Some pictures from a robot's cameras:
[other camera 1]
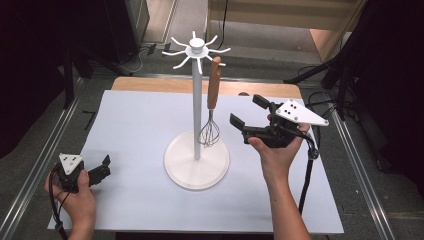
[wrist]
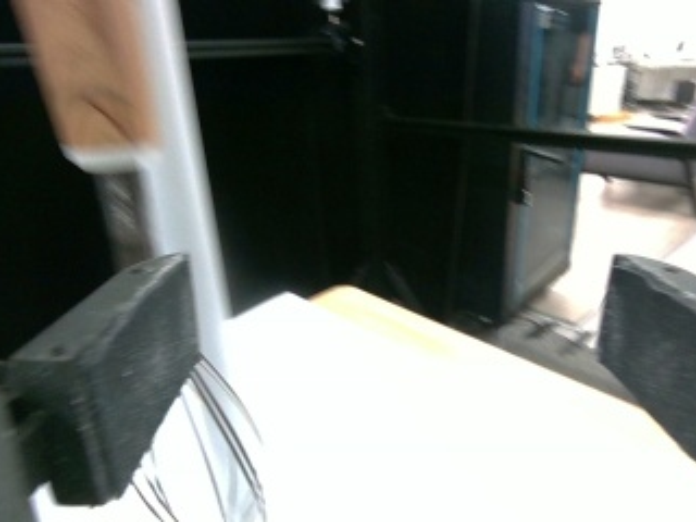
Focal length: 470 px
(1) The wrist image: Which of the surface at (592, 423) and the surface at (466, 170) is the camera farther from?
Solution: The surface at (466, 170).
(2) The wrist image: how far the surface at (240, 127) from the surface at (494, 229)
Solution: About 0.86 m.
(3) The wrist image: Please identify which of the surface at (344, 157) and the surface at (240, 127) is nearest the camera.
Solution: The surface at (240, 127).
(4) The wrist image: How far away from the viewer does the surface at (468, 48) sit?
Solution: About 1.25 m.
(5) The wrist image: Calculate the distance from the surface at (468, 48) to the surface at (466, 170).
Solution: About 0.35 m.
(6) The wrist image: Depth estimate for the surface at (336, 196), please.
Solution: About 1.62 m.
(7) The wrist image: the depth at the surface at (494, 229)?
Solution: About 1.55 m.
